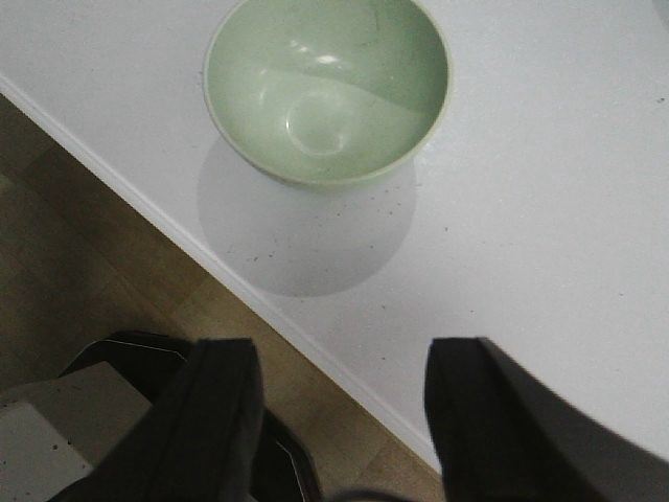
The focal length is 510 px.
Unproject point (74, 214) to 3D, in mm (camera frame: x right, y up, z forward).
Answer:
(-617, 58, 1248)

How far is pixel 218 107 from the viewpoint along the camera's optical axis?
0.272 meters

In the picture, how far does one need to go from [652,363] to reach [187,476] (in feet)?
0.987

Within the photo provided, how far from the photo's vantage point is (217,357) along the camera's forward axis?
0.102m

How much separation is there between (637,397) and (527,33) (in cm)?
24.6

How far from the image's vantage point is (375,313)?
0.992ft

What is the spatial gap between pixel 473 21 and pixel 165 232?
256mm

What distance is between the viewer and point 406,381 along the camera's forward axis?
291 mm

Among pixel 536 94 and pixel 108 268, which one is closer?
pixel 536 94

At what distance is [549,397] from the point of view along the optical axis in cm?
8.6

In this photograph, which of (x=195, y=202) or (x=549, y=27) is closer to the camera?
(x=195, y=202)

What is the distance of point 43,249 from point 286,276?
1.125 meters

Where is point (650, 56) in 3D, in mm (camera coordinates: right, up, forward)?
(220, 125, 358)

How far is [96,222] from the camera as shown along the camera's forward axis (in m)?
1.241

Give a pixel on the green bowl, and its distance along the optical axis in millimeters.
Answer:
[327,89], 333 millimeters

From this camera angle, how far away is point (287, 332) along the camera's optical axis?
0.300 meters

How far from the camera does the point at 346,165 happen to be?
0.316 metres

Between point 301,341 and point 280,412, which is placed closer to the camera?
point 301,341
